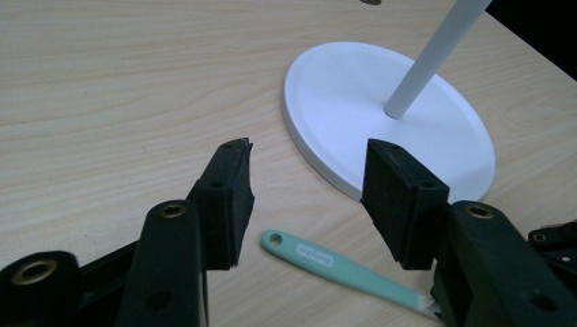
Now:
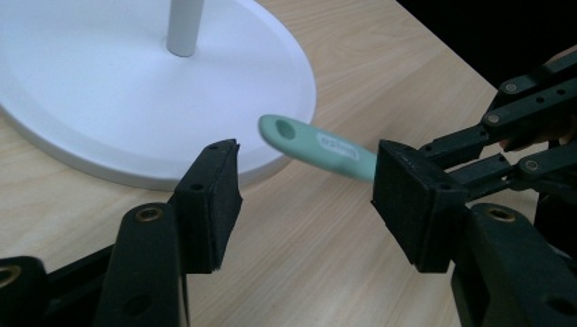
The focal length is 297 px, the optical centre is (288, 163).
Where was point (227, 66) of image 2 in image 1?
[424, 128]
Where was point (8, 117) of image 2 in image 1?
[304, 149]
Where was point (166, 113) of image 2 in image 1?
hidden
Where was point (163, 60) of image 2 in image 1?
[383, 120]
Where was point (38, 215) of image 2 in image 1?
[320, 213]
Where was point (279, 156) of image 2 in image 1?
hidden
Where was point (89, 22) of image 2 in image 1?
[338, 90]
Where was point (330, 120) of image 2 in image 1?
[503, 182]
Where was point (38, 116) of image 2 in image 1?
[321, 151]
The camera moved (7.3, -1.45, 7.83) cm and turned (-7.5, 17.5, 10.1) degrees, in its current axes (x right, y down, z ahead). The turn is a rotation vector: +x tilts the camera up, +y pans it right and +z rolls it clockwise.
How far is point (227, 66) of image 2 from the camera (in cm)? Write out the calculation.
Match in image 1: (424, 128)
Lens distortion: small
Without the rotation = (424, 128) rotated by (7.5, -17.5, -10.1) degrees = (317, 78)
Shift in x = 317 − 227 = 90 px
Pixels from centre = 317 − 288 = 29 px
Depth = (focal length × move right − pixels from centre × move ahead) / shift = (297 × 7.3 − 29 × 7.83) / 90 = (2168.1 − 227.07) / 90 = 1941.03 / 90 = 21.6 cm
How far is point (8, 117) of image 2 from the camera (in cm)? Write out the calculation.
Match in image 1: (304, 149)
Lens distortion: small
Without the rotation = (304, 149) rotated by (7.5, -17.5, -10.1) degrees = (205, 114)
Shift in x = 205 − 8 = 197 px
Pixels from centre = 205 − 288 = -83 px
Depth = (focal length × move right − pixels from centre × move ahead) / shift = (297 × 7.3 − (-83) × 7.83) / 197 = (2168.1 − (-649.89)) / 197 = 2817.99 / 197 = 14.3 cm
